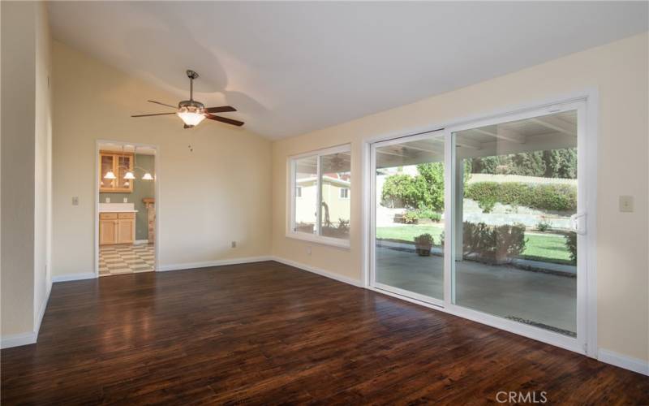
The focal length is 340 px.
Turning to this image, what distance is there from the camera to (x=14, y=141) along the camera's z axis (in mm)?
2891

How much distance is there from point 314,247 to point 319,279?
0.76m

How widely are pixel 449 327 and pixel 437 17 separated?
2.86 m

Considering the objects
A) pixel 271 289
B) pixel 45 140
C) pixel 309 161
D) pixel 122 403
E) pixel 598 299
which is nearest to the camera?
pixel 122 403

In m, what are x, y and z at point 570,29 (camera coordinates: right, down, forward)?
(1.89, -1.33, 2.62)

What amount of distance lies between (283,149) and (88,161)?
3.36m

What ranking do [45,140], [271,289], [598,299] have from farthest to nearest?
[271,289], [45,140], [598,299]

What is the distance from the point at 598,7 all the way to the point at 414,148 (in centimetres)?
229

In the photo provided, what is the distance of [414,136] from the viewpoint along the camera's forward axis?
14.4 ft

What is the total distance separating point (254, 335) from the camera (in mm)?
3172

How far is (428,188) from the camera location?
14.1 ft

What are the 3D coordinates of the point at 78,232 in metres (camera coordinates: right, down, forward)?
(-3.89, 0.47, 5.38)

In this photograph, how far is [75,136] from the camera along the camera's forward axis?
5.36 m

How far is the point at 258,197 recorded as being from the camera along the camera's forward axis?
720 centimetres

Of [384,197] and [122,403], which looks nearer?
[122,403]

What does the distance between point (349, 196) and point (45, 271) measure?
4.08 meters

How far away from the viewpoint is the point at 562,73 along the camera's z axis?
9.63 feet

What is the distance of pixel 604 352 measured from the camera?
268cm

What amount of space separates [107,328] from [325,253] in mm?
3304

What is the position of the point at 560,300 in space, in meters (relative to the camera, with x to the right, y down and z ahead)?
(2.12, 0.88, 3.05)

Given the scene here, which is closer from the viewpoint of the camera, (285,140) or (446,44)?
(446,44)

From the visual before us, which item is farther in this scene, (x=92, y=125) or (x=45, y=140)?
(x=92, y=125)

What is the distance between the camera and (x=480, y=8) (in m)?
2.65
